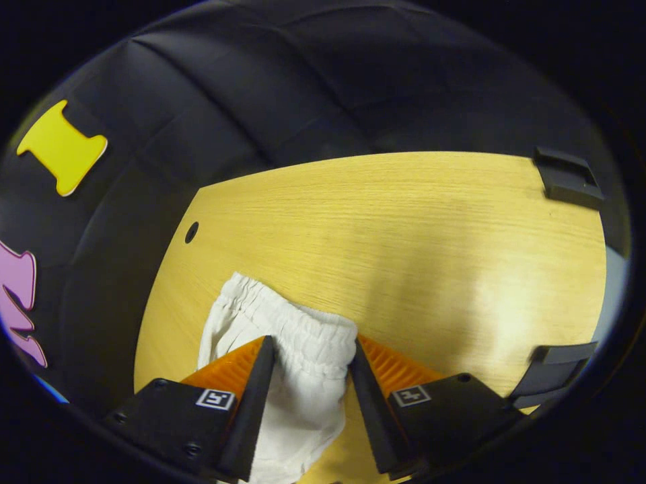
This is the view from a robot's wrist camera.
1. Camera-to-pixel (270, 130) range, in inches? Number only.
18.2
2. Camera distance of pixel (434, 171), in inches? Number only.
6.5
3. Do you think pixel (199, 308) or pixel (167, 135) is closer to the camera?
pixel (199, 308)
